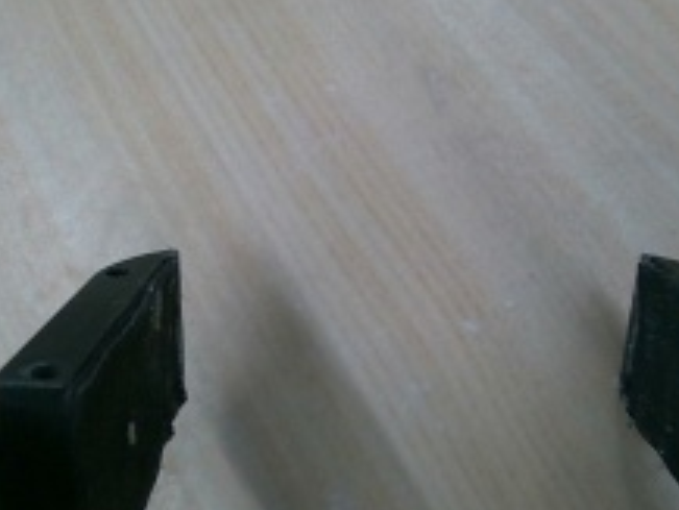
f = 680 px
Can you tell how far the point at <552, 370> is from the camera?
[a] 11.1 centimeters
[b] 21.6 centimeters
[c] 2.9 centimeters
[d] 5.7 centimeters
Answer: a
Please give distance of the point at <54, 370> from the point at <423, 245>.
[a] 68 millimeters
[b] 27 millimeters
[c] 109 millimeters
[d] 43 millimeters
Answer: a
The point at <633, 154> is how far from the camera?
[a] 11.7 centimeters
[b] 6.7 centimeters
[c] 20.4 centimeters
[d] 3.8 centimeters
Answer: a
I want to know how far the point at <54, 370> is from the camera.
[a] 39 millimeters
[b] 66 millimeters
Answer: b
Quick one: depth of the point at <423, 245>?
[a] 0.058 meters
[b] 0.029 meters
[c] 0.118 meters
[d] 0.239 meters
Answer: c
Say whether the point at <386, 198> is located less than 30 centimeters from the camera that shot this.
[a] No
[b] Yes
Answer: b
